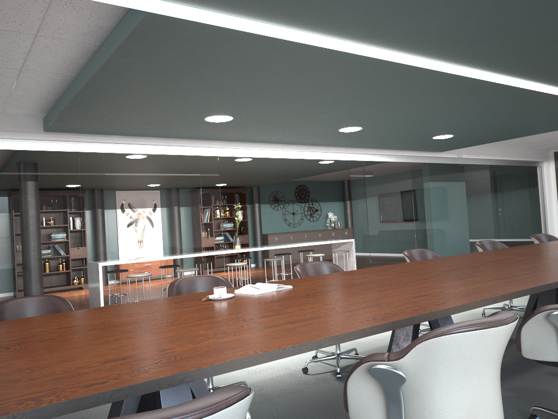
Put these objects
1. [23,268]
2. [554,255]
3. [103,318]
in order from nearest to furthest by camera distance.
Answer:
1. [103,318]
2. [554,255]
3. [23,268]

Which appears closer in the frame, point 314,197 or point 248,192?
point 248,192

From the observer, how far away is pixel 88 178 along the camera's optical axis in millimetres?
4694

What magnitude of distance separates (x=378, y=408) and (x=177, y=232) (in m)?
3.93

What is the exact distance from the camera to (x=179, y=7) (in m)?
2.07

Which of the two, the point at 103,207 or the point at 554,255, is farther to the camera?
the point at 103,207

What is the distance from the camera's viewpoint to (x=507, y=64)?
321 centimetres

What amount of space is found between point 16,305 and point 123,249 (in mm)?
2295

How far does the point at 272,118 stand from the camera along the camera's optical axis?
174 inches

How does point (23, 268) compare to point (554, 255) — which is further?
point (23, 268)

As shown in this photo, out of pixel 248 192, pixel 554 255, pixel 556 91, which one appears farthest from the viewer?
pixel 248 192

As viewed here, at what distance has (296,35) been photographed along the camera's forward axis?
2451mm

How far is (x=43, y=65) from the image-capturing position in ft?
10.3

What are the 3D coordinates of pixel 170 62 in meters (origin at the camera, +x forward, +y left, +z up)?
(2.78, 0.62, 0.84)

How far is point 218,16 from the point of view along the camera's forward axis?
2179mm

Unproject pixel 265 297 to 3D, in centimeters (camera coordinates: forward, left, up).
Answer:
(241, 7, -44)

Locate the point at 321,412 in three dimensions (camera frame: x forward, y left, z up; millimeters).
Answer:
(2715, -237, -1137)

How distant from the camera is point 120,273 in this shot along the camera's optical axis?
15.8ft

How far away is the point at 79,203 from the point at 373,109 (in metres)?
2.89

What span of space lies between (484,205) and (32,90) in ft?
24.0

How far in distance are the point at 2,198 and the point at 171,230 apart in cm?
160

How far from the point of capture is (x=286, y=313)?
76.5 inches

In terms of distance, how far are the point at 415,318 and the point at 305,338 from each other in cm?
47
